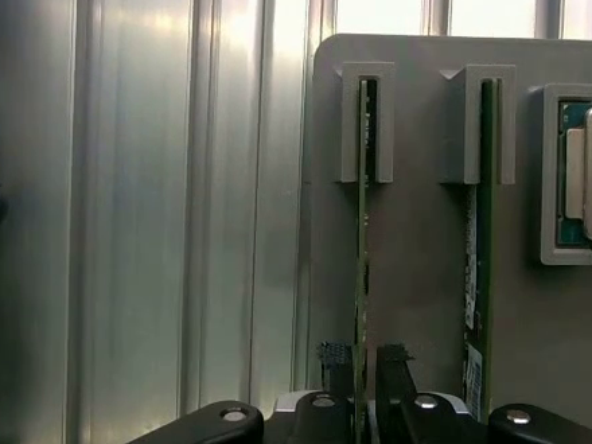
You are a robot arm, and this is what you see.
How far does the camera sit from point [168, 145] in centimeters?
18.7 cm from the camera.

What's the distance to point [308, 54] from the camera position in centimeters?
Maybe 18.4 cm.

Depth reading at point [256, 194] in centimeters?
Maybe 18.7 cm.

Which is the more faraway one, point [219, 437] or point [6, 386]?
Point [6, 386] is the farther one.

